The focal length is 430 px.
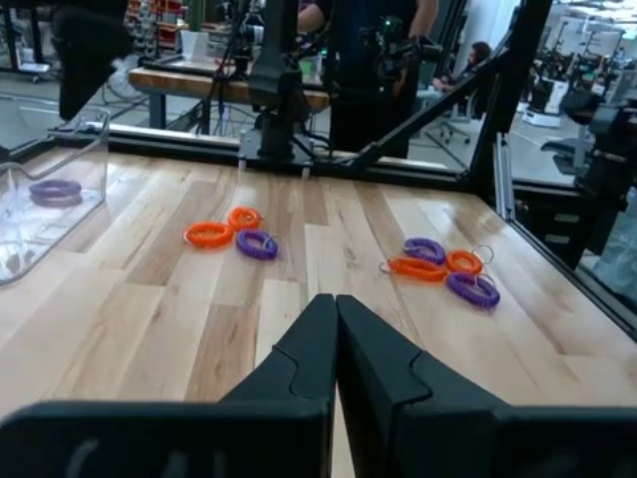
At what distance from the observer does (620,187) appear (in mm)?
799

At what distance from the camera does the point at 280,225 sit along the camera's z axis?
0.538m

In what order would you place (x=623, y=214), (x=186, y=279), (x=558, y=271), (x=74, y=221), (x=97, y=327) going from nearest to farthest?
(x=97, y=327) < (x=186, y=279) < (x=74, y=221) < (x=558, y=271) < (x=623, y=214)

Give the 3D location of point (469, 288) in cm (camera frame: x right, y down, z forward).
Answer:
(15.5, 5.2, 44.8)

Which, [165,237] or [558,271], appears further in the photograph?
[558,271]

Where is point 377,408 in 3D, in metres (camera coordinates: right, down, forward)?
(0.010, 0.028, 0.070)

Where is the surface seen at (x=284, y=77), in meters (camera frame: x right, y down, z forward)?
(-0.052, -0.246, 0.657)

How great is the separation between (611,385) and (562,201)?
22.04 inches

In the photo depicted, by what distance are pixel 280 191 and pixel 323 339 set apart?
1.898 ft

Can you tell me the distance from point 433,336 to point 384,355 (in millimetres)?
320

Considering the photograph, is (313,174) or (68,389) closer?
(68,389)

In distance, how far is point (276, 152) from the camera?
0.722m

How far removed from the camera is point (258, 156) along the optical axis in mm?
720

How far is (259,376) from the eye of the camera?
0.210ft

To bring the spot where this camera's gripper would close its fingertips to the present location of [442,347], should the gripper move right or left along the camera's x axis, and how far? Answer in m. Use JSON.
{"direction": "right", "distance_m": 0.098}

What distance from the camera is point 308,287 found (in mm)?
418

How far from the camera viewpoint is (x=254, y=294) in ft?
1.294

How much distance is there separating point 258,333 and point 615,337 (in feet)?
1.109

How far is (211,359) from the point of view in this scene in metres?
0.309

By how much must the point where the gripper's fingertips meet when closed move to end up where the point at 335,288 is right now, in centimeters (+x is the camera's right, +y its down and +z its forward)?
(1.0, 2.9, 31.3)

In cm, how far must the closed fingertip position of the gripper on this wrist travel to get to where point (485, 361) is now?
28.7

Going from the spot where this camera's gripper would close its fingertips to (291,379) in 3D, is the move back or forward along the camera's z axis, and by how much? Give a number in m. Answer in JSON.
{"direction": "back", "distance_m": 0.047}

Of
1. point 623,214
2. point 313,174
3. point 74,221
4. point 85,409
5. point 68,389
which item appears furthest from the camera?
point 623,214

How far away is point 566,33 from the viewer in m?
3.636

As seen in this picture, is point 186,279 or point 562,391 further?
point 186,279

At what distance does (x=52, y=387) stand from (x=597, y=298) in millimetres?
524

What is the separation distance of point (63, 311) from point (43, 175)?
13.2 cm
